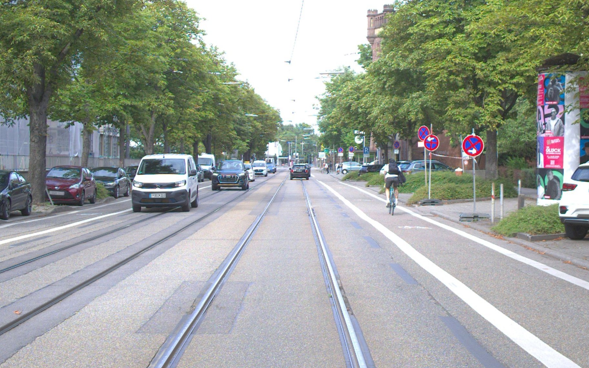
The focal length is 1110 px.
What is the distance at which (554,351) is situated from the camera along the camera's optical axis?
30.1 ft

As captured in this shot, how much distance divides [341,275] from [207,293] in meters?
2.81

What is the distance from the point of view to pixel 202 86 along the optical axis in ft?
257

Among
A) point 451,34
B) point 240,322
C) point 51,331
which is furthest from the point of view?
point 451,34

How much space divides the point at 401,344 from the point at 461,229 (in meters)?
17.5

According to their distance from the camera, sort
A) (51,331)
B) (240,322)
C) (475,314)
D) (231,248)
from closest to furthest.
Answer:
(51,331) < (240,322) < (475,314) < (231,248)

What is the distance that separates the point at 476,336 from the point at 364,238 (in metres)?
12.5

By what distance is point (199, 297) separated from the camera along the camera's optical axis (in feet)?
40.7

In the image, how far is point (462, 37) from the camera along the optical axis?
146ft

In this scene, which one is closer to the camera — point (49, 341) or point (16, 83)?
point (49, 341)

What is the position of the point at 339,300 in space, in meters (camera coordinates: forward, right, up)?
(12.43, 0.51, -1.30)

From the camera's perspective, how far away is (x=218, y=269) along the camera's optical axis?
15.6 m

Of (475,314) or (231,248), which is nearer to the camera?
(475,314)

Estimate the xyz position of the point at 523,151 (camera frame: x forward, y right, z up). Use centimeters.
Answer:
(6154, 1277, 179)

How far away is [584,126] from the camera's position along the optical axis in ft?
95.0

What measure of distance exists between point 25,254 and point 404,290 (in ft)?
24.2

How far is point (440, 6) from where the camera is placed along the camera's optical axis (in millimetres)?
43759

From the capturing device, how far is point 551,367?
8.44 m

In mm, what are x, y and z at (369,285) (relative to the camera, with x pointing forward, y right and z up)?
(13722, 927, -1257)

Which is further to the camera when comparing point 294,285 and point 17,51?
point 17,51

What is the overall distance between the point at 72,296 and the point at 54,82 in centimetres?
2646

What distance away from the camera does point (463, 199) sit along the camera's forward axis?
139 feet

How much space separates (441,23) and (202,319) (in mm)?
33864
